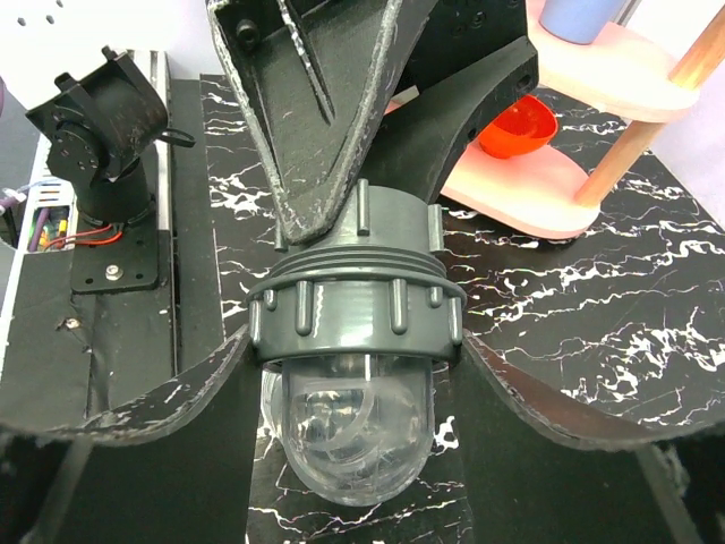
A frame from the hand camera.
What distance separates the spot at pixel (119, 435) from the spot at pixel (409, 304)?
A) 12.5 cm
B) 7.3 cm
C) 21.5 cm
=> B
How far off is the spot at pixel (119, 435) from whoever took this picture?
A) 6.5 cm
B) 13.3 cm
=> A
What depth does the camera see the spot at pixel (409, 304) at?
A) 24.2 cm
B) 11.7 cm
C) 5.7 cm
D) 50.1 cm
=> B
